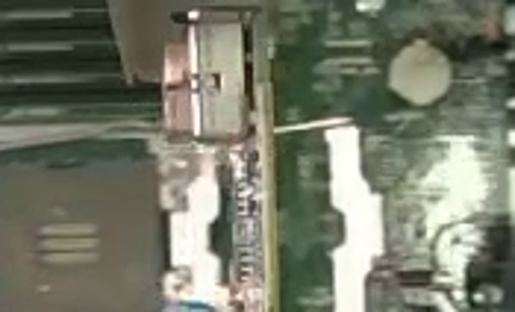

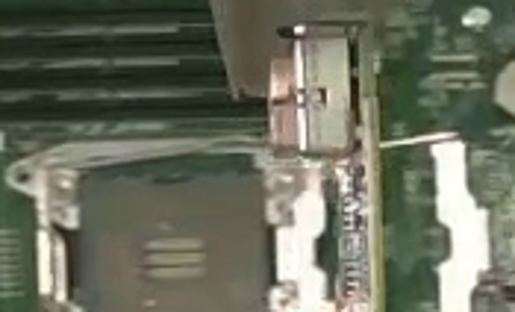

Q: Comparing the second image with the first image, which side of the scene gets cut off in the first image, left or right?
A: left
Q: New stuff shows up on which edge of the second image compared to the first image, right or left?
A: left
